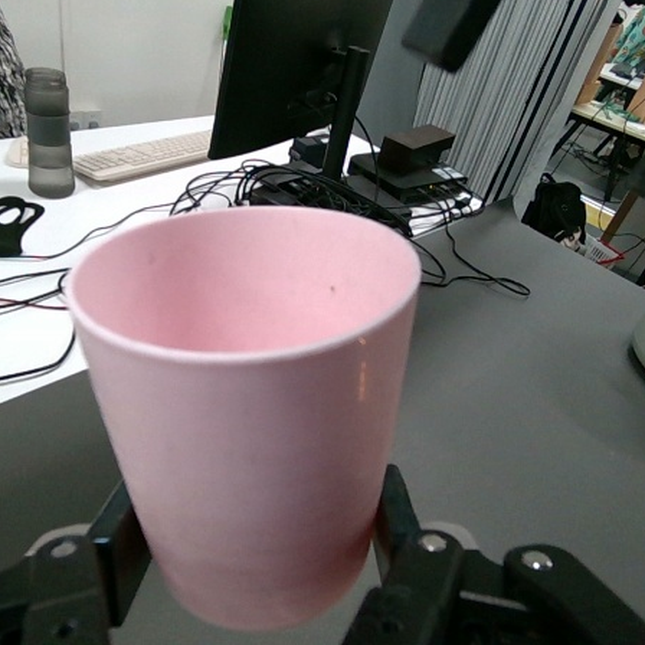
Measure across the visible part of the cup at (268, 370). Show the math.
True size ≈ 9.5 cm
Opposite edges: (223, 211), (335, 601)
Size in pixels = √((335 − 223)² + (601 − 211)²) = 406 px
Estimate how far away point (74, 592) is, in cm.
9.5
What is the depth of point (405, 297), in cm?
9.8
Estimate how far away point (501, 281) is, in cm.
107.3
